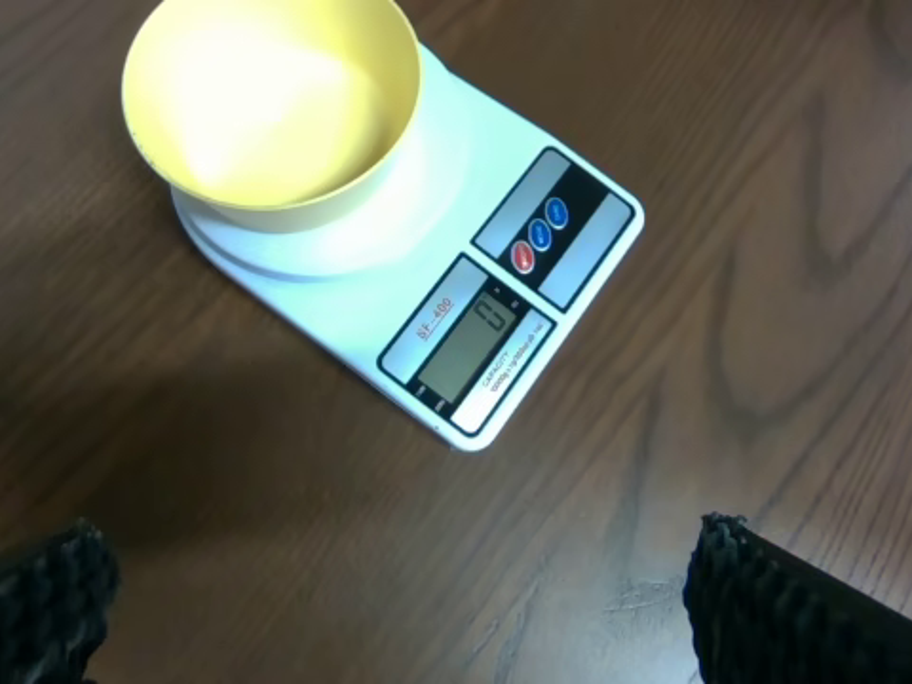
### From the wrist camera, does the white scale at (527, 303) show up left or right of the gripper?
right

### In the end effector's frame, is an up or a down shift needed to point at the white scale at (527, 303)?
down

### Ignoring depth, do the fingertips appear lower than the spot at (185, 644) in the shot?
no

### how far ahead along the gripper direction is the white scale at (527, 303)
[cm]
19.4 cm

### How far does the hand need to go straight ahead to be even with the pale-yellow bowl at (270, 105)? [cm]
23.2 cm

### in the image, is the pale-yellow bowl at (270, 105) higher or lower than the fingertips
higher

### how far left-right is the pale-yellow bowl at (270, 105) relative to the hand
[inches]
2.5 in left

